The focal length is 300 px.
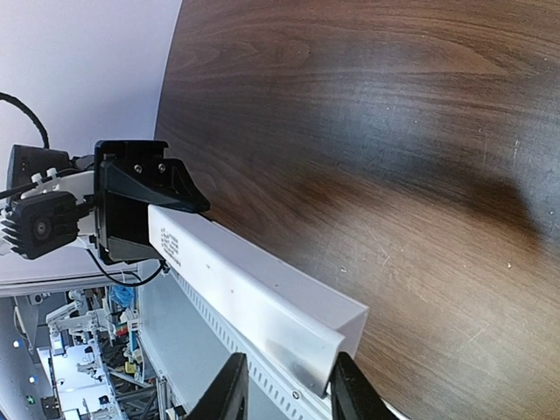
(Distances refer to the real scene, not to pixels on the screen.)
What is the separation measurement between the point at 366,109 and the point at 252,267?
0.540ft

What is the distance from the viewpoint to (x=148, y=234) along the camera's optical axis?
0.645ft

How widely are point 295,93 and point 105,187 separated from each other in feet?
0.631

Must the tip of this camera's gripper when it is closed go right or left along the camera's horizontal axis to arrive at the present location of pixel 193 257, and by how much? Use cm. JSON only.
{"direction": "left", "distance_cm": 4.5}

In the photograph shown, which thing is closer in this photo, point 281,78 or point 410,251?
point 410,251

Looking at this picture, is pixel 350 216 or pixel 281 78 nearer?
pixel 350 216

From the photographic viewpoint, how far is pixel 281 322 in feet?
0.312

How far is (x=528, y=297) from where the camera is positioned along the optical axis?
0.135 meters

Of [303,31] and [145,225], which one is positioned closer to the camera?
[145,225]

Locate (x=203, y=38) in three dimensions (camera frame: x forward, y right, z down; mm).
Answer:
(424, -133, -279)

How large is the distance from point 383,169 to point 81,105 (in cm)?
60.3

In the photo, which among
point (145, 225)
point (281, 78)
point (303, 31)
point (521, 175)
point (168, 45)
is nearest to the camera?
point (521, 175)

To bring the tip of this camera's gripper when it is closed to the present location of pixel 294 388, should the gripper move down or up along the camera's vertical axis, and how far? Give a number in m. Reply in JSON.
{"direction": "down", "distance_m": 0.148}

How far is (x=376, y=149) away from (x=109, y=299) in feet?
4.362

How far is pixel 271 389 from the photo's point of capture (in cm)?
32.5

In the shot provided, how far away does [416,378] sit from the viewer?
19.2 centimetres

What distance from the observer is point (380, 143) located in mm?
214

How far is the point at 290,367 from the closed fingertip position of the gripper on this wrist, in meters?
0.003

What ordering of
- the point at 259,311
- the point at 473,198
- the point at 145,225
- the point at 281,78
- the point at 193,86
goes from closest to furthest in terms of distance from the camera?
the point at 259,311, the point at 473,198, the point at 145,225, the point at 281,78, the point at 193,86

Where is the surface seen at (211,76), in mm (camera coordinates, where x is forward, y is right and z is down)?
(404, -108, -195)

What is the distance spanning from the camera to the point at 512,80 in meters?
0.135

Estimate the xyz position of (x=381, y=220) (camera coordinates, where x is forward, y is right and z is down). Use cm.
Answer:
(21.7, 7.3, 0.9)

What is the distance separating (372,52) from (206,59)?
0.300 meters

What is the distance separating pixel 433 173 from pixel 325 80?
0.421ft

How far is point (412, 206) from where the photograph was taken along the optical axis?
0.645ft

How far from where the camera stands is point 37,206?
0.137m

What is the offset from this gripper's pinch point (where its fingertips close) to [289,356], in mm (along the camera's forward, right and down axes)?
(2, 0, -3)
